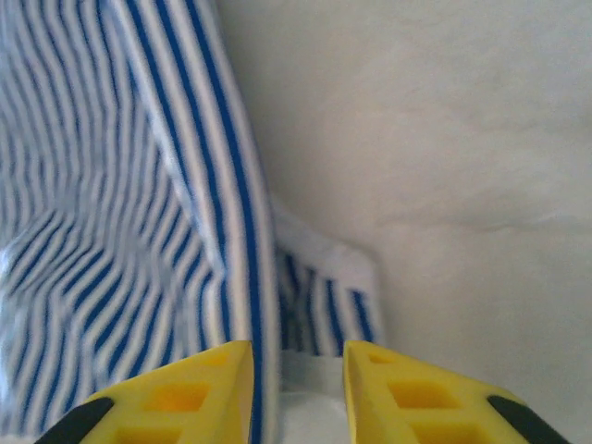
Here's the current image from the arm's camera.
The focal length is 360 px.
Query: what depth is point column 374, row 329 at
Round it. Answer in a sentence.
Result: Point column 374, row 329 sits 13 centimetres from the camera.
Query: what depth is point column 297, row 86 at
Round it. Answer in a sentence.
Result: Point column 297, row 86 sits 15 centimetres from the camera.
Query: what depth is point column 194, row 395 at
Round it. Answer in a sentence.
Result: Point column 194, row 395 sits 7 centimetres from the camera.
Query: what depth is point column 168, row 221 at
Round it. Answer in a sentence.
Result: Point column 168, row 221 sits 17 centimetres from the camera.
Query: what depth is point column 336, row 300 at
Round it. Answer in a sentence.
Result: Point column 336, row 300 sits 13 centimetres from the camera.
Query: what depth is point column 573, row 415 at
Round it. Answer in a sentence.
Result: Point column 573, row 415 sits 10 centimetres from the camera.
